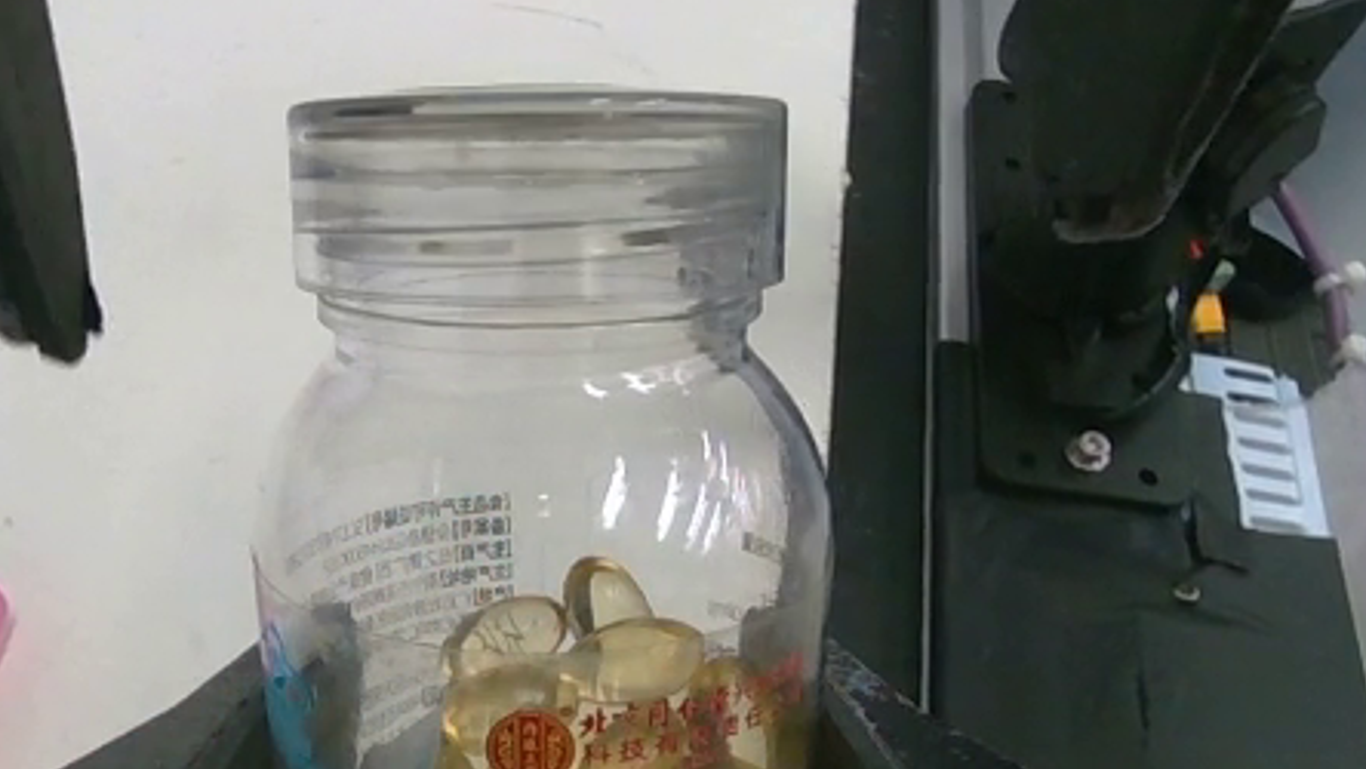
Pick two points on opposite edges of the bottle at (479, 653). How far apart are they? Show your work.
True size ≈ 4.9 cm
Edge pixels: (266, 653), (819, 653)
Size in pixels = 819 - 266 = 553 px
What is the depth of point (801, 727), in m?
0.11
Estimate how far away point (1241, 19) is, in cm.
8.7
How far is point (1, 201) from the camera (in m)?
0.08
